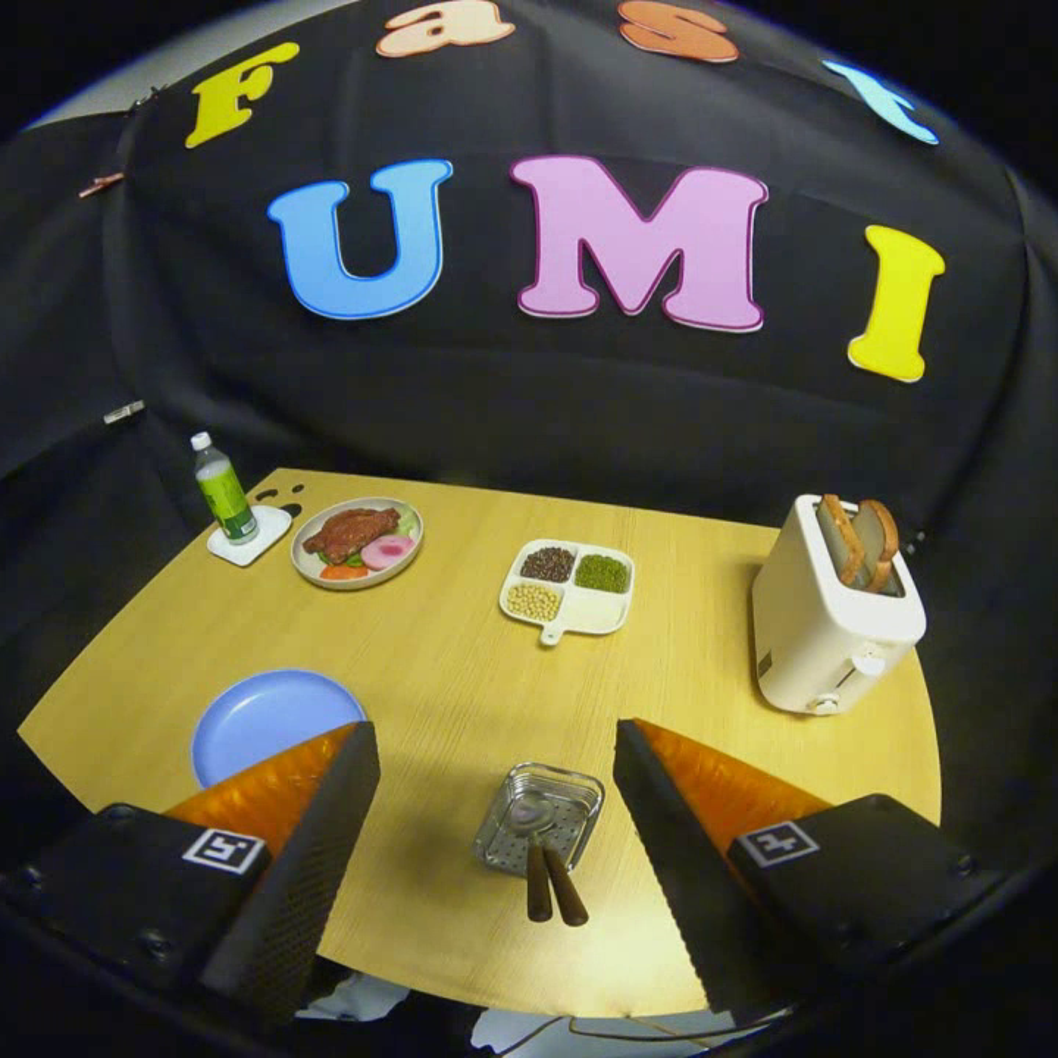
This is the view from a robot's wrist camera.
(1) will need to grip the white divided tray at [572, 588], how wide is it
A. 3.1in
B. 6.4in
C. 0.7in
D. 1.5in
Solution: B. 6.4in
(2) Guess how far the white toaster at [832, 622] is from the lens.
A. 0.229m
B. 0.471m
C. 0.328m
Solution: C. 0.328m
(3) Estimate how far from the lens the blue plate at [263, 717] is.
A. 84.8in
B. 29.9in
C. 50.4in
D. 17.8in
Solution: D. 17.8in
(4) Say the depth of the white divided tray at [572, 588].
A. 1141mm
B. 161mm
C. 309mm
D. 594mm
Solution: D. 594mm
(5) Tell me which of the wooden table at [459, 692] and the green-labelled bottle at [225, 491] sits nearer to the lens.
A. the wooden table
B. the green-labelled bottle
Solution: A. the wooden table
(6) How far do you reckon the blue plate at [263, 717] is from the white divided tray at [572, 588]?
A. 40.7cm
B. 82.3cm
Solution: A. 40.7cm
